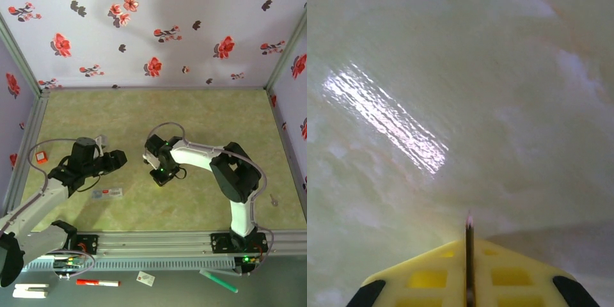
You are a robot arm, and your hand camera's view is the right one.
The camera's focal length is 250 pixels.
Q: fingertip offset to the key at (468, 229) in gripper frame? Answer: right: 0 mm, up: 10 mm, forward: 1 mm
